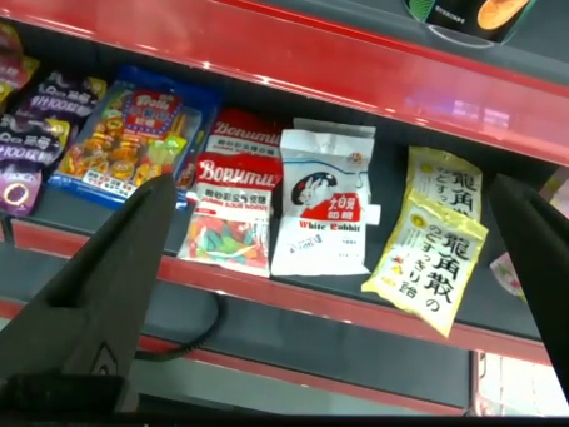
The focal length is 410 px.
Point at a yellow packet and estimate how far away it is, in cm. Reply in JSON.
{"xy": [428, 262], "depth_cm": 60.5}
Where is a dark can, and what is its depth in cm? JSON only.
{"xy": [472, 5], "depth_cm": 20.1}
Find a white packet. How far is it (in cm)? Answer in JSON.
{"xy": [324, 158], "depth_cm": 62.5}
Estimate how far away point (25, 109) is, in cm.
62.8
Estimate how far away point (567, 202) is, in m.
0.517
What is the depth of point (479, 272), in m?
0.639
